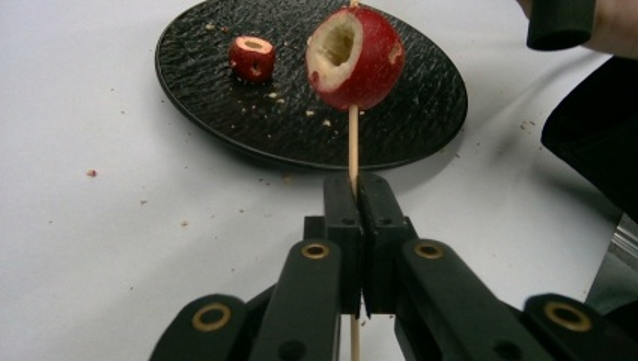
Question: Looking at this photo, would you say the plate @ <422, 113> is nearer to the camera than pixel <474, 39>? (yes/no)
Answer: yes

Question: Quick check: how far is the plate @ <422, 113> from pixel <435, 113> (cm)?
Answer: The distance is about 0.8 centimetres.

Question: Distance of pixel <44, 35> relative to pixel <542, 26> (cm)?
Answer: I'd say 30.5 centimetres.

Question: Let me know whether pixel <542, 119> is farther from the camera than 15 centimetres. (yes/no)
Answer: yes

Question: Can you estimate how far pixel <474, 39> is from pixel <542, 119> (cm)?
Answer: approx 12.6 centimetres

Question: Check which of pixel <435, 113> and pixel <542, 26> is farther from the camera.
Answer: My answer is pixel <435, 113>.

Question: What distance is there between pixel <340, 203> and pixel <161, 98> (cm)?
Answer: 16.8 centimetres or so.

